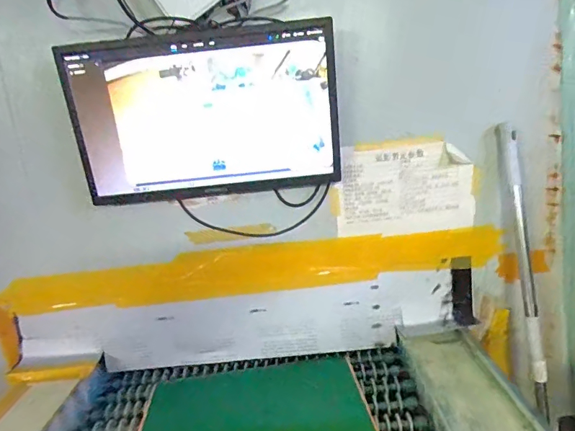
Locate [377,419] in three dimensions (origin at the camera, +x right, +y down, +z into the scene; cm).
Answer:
(16.5, 37.2, 78.8)

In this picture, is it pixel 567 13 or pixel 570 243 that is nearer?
pixel 567 13

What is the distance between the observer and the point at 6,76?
0.790m

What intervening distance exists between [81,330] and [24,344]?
0.387 feet

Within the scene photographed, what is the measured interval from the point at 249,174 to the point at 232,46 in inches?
9.53

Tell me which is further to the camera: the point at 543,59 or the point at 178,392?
the point at 178,392

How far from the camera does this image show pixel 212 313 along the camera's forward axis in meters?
0.989

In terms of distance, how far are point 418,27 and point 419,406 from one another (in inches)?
28.51

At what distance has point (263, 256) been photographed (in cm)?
95.3

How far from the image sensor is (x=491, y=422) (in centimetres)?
66.0

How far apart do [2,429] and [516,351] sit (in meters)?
1.031

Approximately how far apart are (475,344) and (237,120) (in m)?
0.665

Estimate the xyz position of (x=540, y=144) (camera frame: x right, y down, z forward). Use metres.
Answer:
(0.512, -0.143, 0.874)

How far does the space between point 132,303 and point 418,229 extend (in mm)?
648

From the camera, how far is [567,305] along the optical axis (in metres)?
0.964

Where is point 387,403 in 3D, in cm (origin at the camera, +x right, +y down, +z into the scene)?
(19.2, 36.1, 83.2)

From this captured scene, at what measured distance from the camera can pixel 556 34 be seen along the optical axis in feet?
2.684

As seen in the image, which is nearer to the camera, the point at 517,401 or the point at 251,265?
the point at 517,401

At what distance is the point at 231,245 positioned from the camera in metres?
0.938

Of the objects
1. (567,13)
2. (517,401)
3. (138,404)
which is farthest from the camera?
(138,404)

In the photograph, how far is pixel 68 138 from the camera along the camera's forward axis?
977mm

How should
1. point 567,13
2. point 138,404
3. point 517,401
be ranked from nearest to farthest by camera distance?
1. point 517,401
2. point 567,13
3. point 138,404

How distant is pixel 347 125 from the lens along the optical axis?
861 mm
